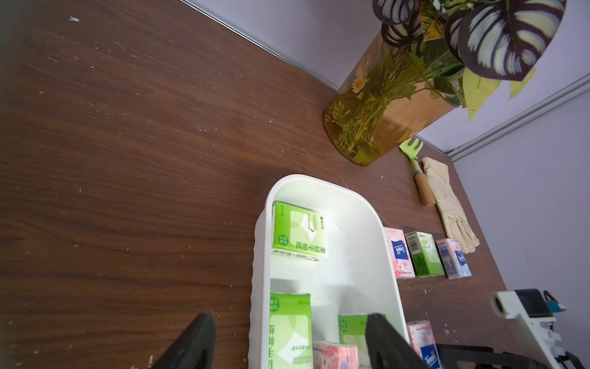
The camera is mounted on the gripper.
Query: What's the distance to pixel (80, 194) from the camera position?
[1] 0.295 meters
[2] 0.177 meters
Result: [2]
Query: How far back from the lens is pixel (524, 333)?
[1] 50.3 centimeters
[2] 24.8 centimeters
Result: [2]
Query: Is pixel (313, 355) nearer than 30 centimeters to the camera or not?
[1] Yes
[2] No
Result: [1]
